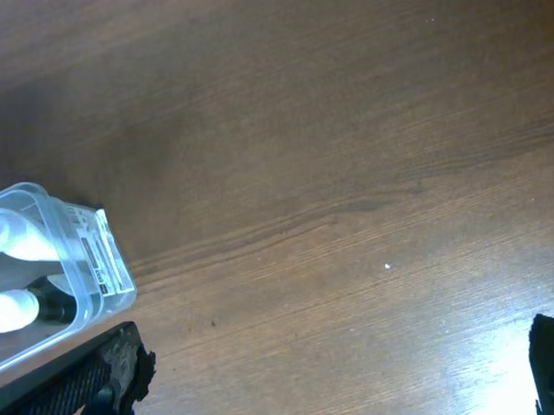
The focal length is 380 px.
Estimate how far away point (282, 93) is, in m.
0.41
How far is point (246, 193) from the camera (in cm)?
40.0
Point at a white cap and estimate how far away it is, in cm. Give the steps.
Location: (9, 309)
Opposite edges: (5, 292), (14, 330)
Size in pixels = sqrt((14 - 5)**2 + (330 - 292)**2) = 39 px
Real size ~ 3.1 cm
Distance from the camera = focal length * real size / size in pixels = 380 * 3.1 / 39 = 30.2 cm
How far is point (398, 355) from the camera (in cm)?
37.5
